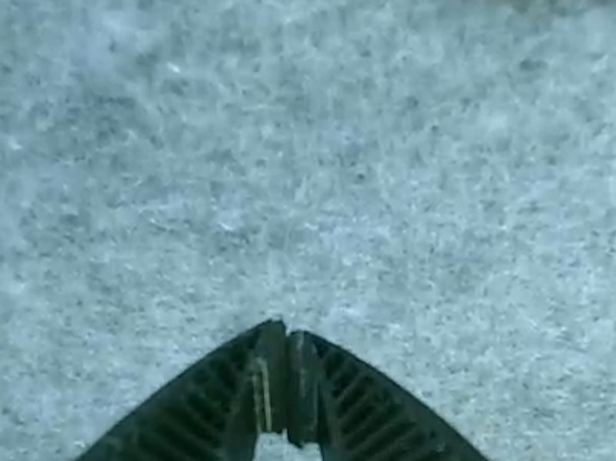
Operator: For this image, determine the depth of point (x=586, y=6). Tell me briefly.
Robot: The depth at point (x=586, y=6) is 116 millimetres.
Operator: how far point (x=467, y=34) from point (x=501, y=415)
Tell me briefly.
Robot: From point (x=467, y=34) to point (x=501, y=415) it is 89 millimetres.
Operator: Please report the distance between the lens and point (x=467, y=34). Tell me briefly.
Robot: Measured from the camera, point (x=467, y=34) is 119 millimetres away.
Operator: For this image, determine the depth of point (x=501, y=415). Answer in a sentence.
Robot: Seen from the camera, point (x=501, y=415) lies at a depth of 159 millimetres.
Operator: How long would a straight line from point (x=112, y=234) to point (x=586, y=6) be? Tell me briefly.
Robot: From point (x=112, y=234) to point (x=586, y=6) it is 99 millimetres.
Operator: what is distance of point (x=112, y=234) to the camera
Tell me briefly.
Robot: The image puts point (x=112, y=234) at a depth of 142 millimetres.
